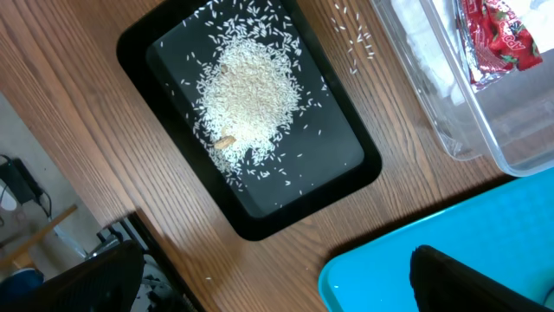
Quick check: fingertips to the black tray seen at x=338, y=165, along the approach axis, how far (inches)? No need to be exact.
9 inches from the fingertips.
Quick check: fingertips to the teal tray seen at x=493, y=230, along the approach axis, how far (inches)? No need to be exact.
8 inches from the fingertips.
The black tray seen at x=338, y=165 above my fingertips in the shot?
Yes.
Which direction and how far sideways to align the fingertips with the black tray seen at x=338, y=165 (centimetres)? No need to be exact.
About 7 centimetres to the right, I think.
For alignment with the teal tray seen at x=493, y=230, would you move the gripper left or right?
Right.
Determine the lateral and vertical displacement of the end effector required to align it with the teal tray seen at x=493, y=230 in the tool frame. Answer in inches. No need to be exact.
You'd move 11 inches to the right and 7 inches down.
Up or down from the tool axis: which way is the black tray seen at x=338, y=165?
You'd move down.
